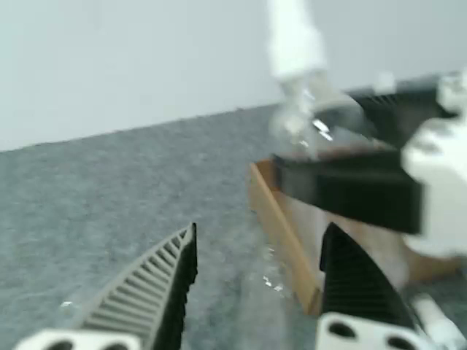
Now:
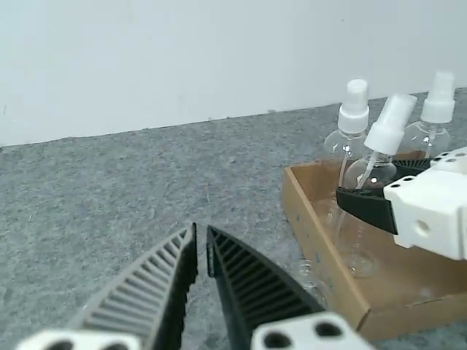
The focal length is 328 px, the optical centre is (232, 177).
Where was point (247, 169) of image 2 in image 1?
[217, 165]
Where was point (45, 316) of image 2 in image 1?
[27, 316]
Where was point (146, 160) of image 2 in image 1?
[118, 161]
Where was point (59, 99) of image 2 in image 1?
[27, 106]
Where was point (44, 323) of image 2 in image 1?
[27, 323]
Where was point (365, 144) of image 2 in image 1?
moved
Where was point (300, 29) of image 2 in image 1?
[261, 29]
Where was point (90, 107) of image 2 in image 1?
[60, 112]
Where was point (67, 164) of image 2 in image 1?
[40, 170]
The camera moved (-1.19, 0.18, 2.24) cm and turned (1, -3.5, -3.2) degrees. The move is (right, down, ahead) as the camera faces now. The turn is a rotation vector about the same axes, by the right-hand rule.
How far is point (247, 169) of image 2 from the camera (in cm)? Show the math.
Same point in image 1: (217, 165)
Lens distortion: small
Corrected for the turn = (217, 165) rotated by (-1, 3.5, 3.2) degrees = (238, 170)
Shift in x = 238 − 247 = -9 px, too small to triangulate
Depth ≈ 41.9 cm
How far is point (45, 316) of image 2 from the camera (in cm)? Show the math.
Same point in image 1: (27, 316)
Lens distortion: small
Corrected for the turn = (27, 316) rotated by (-1, 3.5, 3.2) degrees = (45, 307)
Shift in y = 307 − 316 = -9 px, too small to triangulate
Depth ≈ 26.3 cm
